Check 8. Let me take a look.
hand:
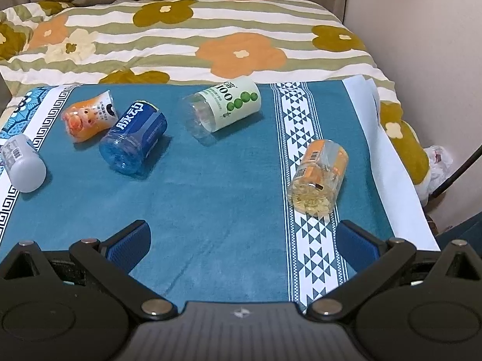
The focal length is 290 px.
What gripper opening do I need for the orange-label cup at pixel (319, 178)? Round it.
2 in

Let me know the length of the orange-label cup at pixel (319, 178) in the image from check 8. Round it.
4 in

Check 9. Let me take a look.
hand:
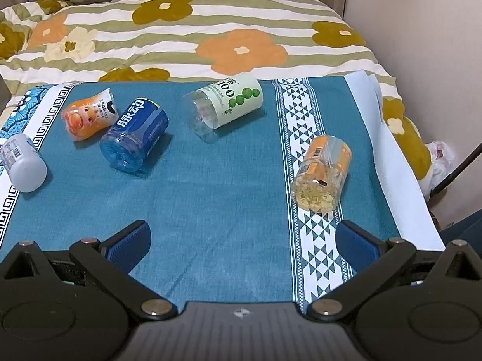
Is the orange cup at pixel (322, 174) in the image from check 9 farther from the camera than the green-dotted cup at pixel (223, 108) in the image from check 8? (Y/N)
N

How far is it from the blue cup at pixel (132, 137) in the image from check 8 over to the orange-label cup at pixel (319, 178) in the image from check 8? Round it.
9 in

